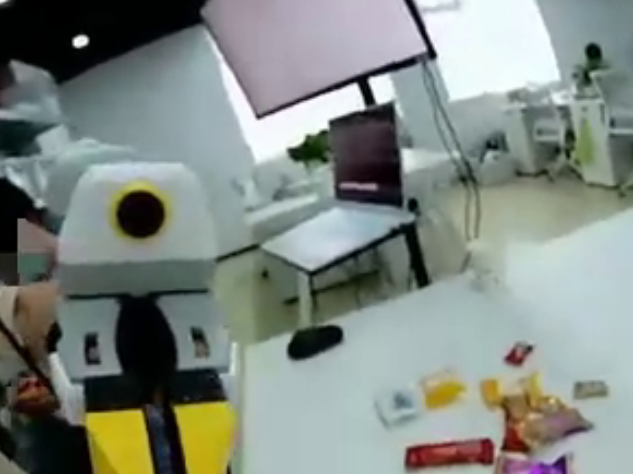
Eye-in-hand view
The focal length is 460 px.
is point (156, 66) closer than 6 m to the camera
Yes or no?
Yes.
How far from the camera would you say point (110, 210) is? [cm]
19.6 cm from the camera.
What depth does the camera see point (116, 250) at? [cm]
Close to 20.0 cm.
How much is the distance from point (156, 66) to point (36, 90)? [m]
roughly 1.884 m
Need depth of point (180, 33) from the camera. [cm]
I'd estimate 443.8 cm.
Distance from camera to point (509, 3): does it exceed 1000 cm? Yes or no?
No.
